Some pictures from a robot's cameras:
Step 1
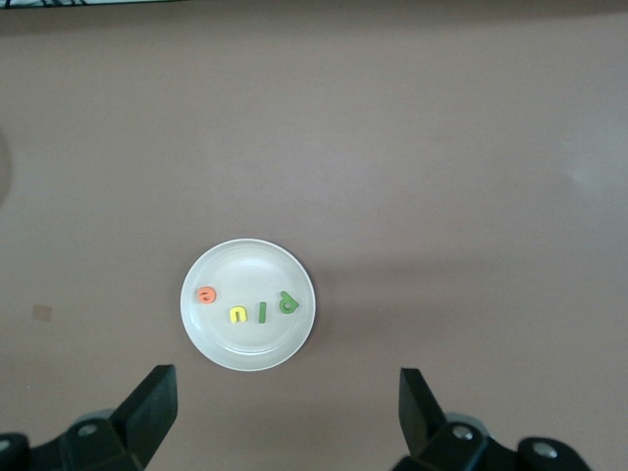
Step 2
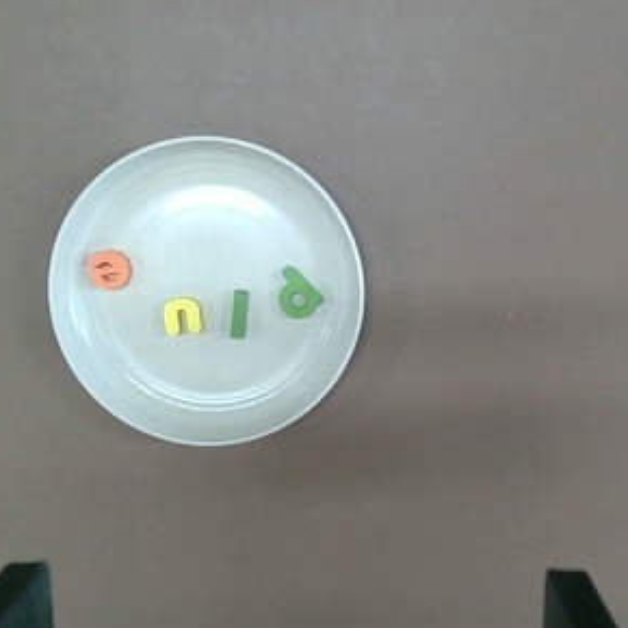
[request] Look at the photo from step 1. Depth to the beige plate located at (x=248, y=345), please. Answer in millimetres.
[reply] ~579 millimetres
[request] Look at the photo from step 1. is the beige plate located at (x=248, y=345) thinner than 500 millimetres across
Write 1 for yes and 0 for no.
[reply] 1
